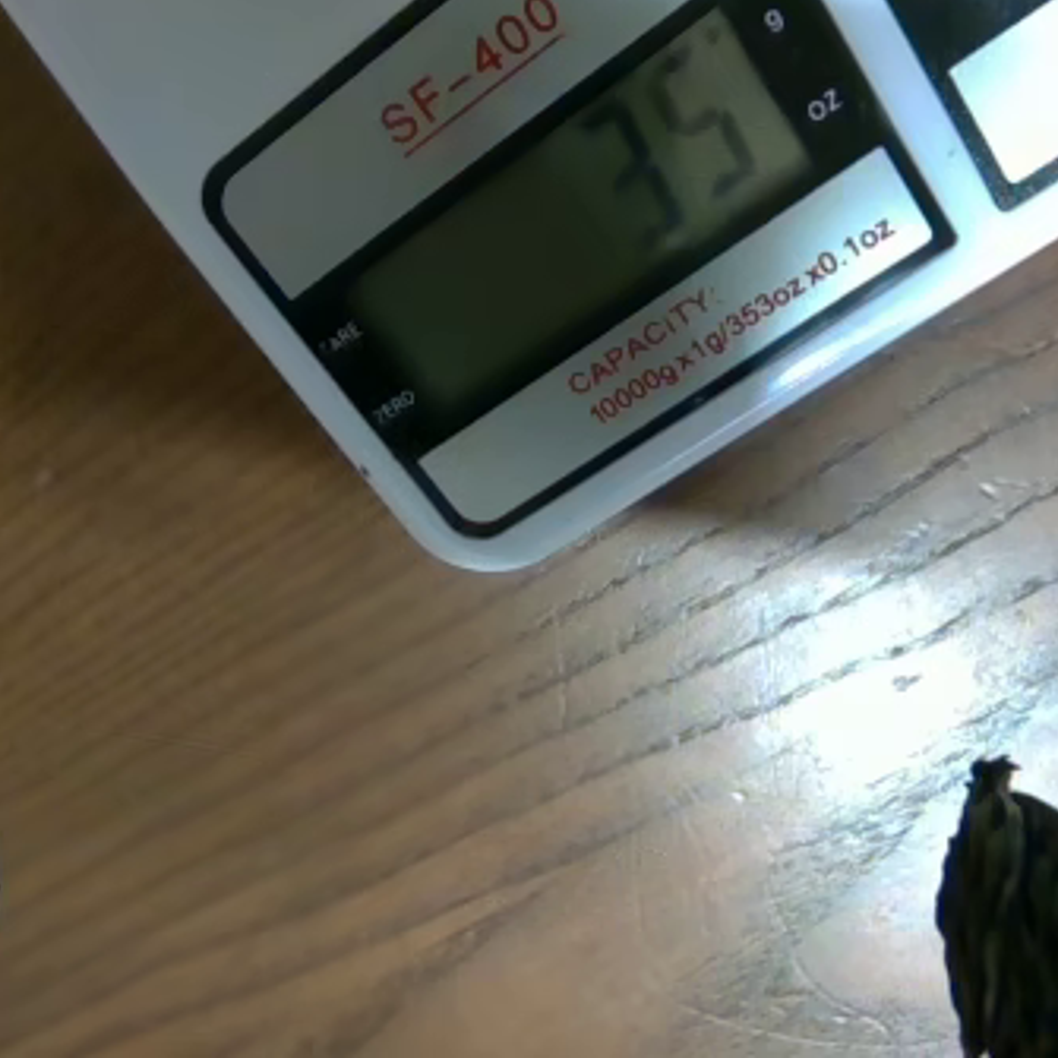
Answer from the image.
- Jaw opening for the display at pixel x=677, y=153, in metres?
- 0.019 m
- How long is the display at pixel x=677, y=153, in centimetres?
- 5.1 cm
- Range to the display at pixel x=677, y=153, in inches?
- 4.5 in
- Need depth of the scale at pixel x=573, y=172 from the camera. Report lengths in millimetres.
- 114 mm
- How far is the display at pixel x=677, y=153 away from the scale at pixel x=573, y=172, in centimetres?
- 1.2 cm
